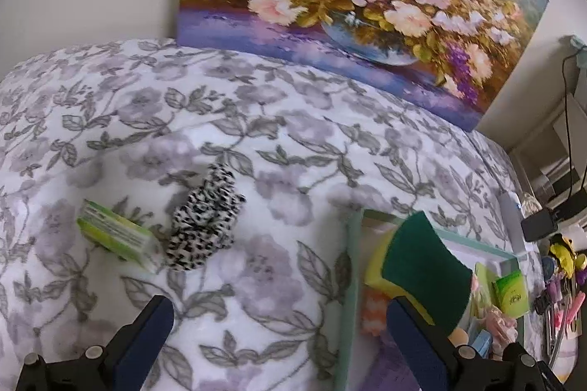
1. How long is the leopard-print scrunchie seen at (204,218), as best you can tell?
7.7 centimetres
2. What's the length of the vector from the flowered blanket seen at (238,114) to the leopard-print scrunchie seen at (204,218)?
15.0 centimetres
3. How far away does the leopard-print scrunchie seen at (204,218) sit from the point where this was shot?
19.2 centimetres
